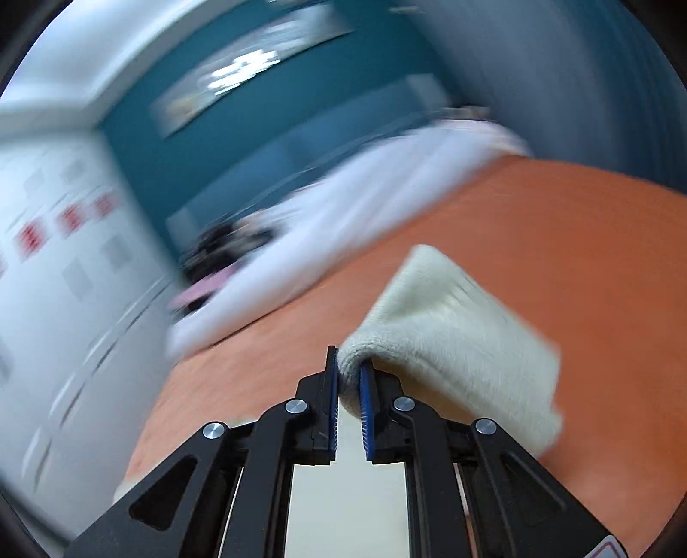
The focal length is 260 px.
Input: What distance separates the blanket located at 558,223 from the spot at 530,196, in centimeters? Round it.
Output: Straight line: 19 cm.
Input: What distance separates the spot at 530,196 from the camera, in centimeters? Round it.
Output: The camera is 57 cm from the spot at 530,196.
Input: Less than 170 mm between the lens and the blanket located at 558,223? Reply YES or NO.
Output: NO
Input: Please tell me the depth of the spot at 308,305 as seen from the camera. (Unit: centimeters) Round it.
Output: Around 68 cm.
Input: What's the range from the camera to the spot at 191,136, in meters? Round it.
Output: 1.30 m.
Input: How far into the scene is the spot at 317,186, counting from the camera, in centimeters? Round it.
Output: I'd say 107 cm.
